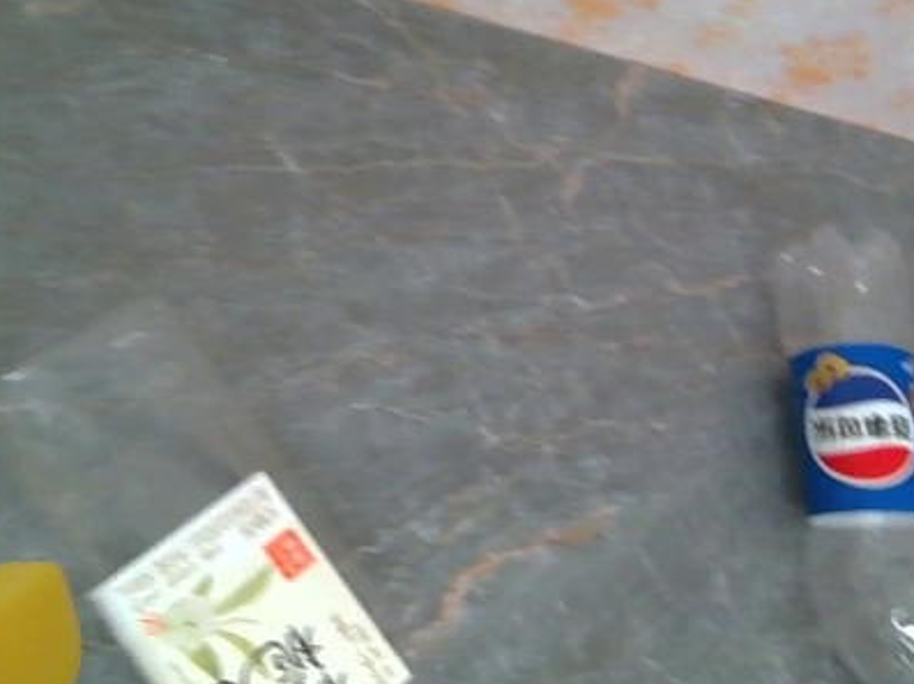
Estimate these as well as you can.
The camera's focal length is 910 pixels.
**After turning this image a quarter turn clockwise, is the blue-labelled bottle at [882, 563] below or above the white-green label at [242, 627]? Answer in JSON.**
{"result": "below"}

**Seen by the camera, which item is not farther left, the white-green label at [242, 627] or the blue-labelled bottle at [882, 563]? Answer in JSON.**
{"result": "the blue-labelled bottle"}

